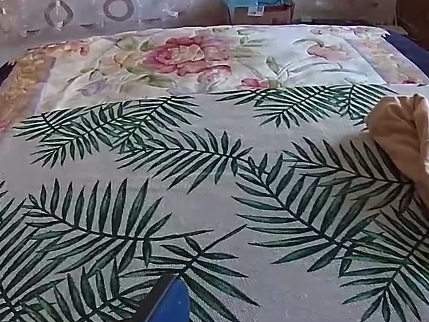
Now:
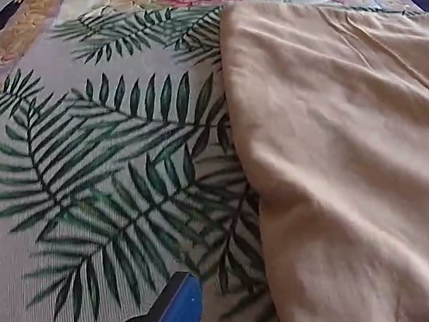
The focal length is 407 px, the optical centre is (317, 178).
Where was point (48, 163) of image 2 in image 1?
[7, 270]
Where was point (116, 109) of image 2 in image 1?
[62, 219]
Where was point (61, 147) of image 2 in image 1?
[18, 255]
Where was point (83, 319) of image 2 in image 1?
out of view
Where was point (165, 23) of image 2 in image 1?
[116, 122]
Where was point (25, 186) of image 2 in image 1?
out of view
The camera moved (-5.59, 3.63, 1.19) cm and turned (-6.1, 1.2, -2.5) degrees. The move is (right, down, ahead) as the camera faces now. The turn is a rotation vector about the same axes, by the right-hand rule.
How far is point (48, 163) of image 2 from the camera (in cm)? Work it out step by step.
In image 1: (7, 270)
Lens distortion: too large to triangulate
Depth: about 18.2 cm
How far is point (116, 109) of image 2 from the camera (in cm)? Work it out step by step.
In image 1: (62, 219)
Lens distortion: too large to triangulate
Depth: about 21.9 cm
